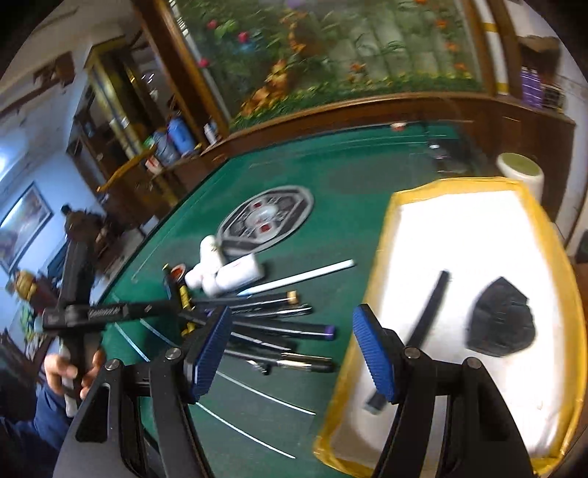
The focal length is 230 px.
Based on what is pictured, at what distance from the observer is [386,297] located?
197mm

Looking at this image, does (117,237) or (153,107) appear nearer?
(153,107)

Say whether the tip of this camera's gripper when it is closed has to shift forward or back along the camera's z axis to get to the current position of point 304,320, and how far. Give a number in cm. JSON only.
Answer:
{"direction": "forward", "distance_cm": 9.6}

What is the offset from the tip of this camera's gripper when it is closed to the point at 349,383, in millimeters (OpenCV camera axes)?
(39, 60, 8)

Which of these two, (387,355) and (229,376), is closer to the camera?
(387,355)

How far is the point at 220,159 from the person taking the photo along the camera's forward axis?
1.604 meters

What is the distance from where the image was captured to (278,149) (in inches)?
26.95

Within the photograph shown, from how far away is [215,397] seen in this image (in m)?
0.186

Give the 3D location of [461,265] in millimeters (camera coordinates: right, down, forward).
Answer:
(164, 17, 175)

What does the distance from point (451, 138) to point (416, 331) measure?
0.476 metres

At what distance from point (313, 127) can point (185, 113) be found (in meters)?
1.061

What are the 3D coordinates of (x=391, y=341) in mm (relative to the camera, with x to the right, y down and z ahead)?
(39, 38, 79)

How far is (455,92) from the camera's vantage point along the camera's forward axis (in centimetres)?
74.8

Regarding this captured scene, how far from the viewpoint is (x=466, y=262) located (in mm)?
174

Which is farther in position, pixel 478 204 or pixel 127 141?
pixel 127 141

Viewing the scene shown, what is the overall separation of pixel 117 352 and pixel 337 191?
1.618 ft

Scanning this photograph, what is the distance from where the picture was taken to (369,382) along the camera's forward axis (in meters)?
0.147

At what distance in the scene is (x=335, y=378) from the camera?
0.169 m

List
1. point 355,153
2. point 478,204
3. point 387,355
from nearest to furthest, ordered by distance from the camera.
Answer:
point 387,355, point 478,204, point 355,153

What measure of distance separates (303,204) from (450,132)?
42.8 cm

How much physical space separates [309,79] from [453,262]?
4.475 feet

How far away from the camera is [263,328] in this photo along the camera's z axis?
219 millimetres

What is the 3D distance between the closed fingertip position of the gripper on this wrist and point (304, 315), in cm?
10.6

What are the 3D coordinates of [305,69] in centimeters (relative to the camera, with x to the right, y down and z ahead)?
(7.2, -105.8, 103.2)

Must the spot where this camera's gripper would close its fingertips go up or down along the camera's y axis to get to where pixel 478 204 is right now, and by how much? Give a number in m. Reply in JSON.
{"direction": "up", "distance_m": 0.087}

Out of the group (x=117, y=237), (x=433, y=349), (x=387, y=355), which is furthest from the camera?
(x=117, y=237)

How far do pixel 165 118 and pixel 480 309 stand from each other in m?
2.655
